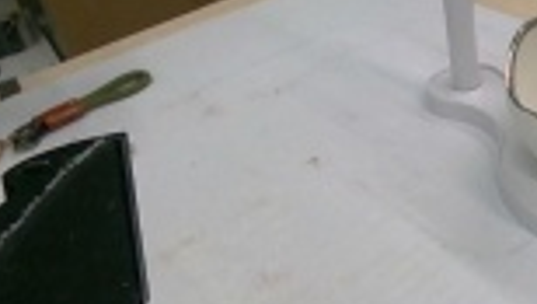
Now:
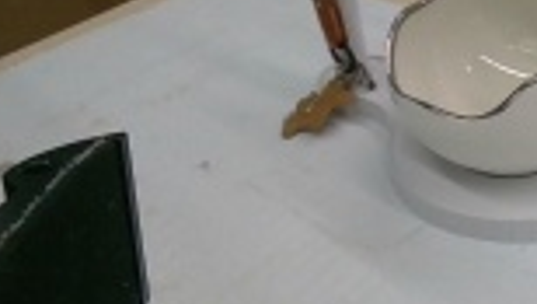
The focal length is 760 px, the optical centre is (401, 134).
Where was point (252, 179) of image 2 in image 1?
[361, 179]
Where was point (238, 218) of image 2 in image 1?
[347, 215]
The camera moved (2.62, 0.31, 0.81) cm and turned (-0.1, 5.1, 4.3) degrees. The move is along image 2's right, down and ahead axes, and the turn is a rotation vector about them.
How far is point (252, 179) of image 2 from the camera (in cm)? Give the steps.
In image 1: (361, 179)
Lens distortion: small
Corrected for the turn = (361, 179) rotated by (0.1, -5.1, -4.3) degrees = (296, 183)
Parallax in x = 296 - 252 = 44 px
Pixels from centre = 296 - 401 = -105 px
Depth = (focal length * move right - pixels from centre * move ahead) / parallax = (760 * 2.62 - (-105) * 0.81) / 44 = (1991.2 - (-85.05)) / 44 = 2076.25 / 44 = 47.2 cm
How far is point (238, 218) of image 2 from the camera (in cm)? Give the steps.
In image 1: (347, 215)
Lens distortion: small
Corrected for the turn = (347, 215) rotated by (0.1, -5.1, -4.3) degrees = (285, 221)
Parallax in x = 285 - 238 = 47 px
Pixels from centre = 285 - 401 = -116 px
Depth = (focal length * move right - pixels from centre * move ahead) / parallax = (760 * 2.62 - (-116) * 0.81) / 47 = (1991.2 - (-93.96)) / 47 = 2085.16 / 47 = 44.4 cm
